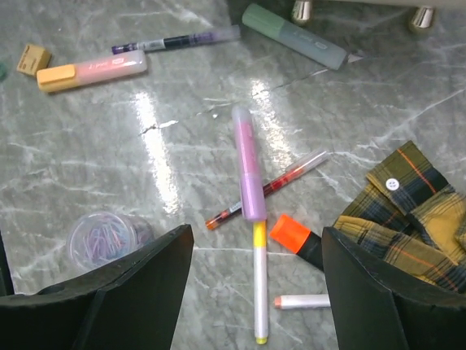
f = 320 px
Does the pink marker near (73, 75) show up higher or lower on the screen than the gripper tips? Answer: Higher
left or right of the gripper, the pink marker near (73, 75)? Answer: Left
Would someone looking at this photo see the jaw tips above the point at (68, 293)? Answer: Yes
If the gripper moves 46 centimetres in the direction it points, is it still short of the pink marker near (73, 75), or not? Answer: No
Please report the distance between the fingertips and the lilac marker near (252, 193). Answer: 153 millimetres
